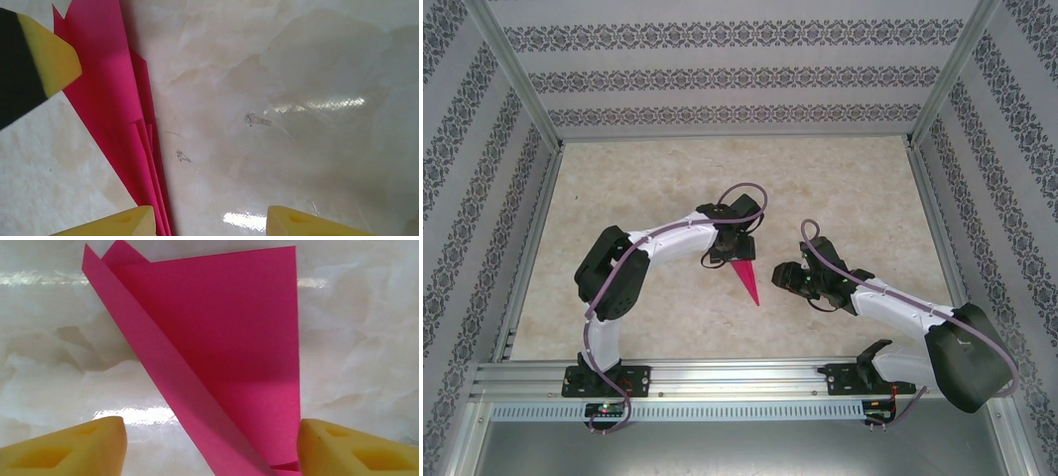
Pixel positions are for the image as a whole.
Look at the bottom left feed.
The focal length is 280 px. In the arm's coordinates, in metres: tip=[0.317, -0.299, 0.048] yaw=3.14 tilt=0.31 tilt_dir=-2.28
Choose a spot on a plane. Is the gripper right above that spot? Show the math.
Plane: at (222, 341)
Going straight down, the gripper lands at: (200, 396)
Offset right in the picture ≈ 0.010 m
Offset up in the picture ≈ 0.023 m
Picture right, in the arm's axes = (cos(yaw), sin(yaw)) = (cos(3.14), sin(3.14)) = (-1.000, 0.002)
Picture up, in the arm's axes = (-sin(yaw), cos(yaw)) = (-0.002, -1.000)
Move = offset right · picture right + offset up · picture up = 0.010 · (-1.000, 0.002) + 0.023 · (-0.002, -1.000) = (-0.010, -0.023) m
Target = tip + move = (0.317, -0.299) + (-0.010, -0.023) = (0.307, -0.322) m
Distance to move = √((-0.010)² + (-0.023)²) = 0.025 m
Lined up (within 0.02 m)? 0.025 ≥ 0.02, so no
